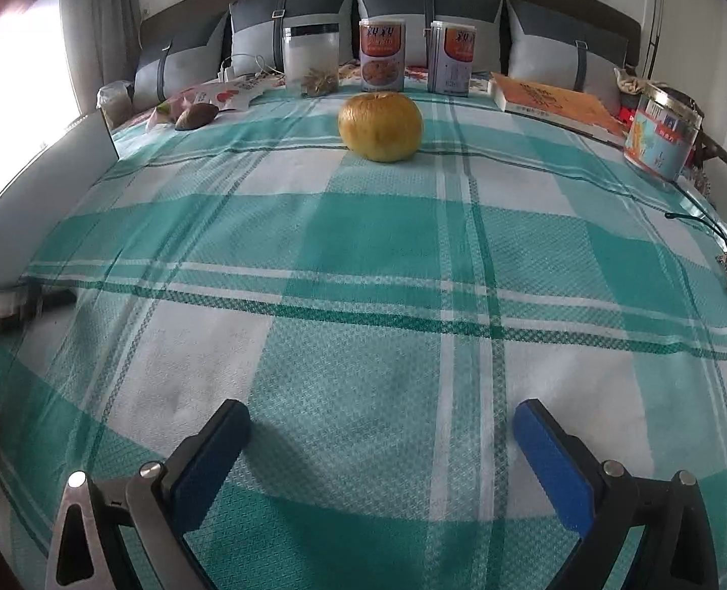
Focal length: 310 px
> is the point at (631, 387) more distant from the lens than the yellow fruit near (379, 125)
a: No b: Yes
a
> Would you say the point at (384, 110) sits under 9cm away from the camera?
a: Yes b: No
b
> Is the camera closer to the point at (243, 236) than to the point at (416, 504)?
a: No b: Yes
a
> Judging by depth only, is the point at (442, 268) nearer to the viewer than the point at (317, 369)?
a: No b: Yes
a
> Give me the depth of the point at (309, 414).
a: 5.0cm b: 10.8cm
b
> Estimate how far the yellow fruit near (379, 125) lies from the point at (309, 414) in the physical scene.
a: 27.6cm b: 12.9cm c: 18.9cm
c
